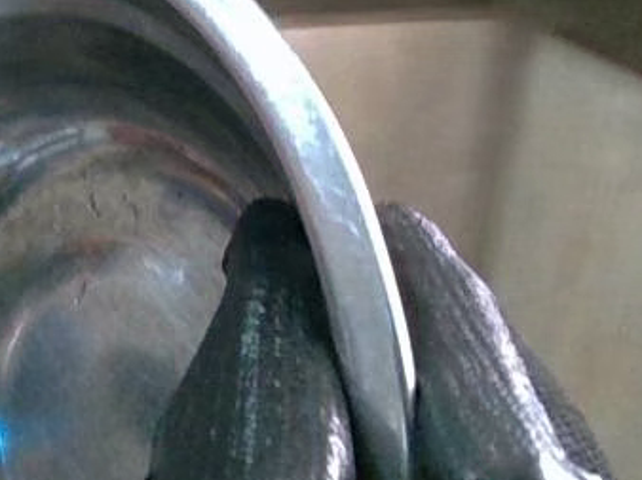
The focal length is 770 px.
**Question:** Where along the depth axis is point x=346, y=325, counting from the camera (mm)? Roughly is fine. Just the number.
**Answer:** 66

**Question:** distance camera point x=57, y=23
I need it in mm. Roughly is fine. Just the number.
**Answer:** 116

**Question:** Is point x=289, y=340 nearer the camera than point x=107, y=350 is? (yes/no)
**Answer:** Yes.

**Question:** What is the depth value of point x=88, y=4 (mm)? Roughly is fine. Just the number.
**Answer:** 110

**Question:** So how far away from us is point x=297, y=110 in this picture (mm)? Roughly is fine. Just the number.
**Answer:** 70

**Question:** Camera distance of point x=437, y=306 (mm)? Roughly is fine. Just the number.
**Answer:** 70

